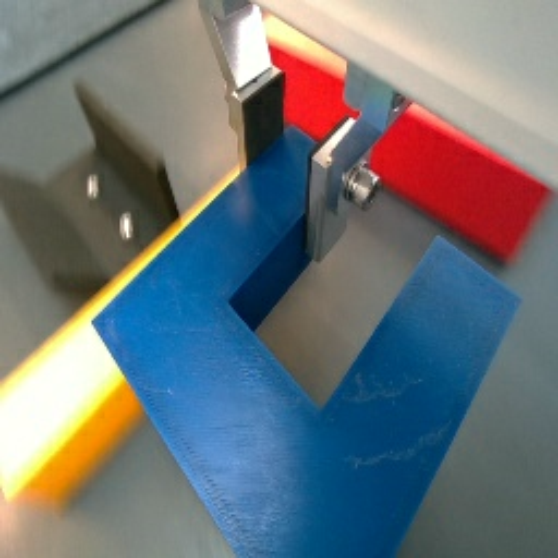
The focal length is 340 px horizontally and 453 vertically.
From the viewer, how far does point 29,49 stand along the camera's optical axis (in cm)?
36.7

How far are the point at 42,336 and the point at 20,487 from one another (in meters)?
0.094

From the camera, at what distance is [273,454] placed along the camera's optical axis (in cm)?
9.9

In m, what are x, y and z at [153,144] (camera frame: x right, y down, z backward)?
(-0.108, -0.091, -0.307)

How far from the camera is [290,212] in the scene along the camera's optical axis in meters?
0.139

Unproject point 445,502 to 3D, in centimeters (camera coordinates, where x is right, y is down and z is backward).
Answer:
(8.4, 8.2, -16.4)

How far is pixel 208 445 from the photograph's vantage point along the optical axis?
0.333 feet

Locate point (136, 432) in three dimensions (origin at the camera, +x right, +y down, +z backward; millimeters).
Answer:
(-76, 65, -189)

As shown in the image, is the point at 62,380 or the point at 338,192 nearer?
the point at 338,192

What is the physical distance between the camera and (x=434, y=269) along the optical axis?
123 millimetres

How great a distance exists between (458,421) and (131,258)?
21.0 centimetres

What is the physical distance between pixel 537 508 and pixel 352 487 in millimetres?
129

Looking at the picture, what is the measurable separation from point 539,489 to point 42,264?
0.282 m

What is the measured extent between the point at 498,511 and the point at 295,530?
0.420 feet

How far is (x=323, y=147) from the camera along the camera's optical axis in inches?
4.79

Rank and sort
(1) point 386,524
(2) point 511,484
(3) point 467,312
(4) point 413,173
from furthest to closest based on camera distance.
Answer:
(4) point 413,173 > (2) point 511,484 > (3) point 467,312 > (1) point 386,524

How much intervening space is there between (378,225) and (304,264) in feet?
0.370

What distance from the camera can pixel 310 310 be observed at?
21.8 centimetres

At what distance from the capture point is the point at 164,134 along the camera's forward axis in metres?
0.313

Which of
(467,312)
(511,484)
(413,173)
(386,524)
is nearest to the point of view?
(386,524)

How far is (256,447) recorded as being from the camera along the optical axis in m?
0.100

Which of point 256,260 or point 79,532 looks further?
point 79,532

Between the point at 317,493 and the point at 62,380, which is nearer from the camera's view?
the point at 317,493
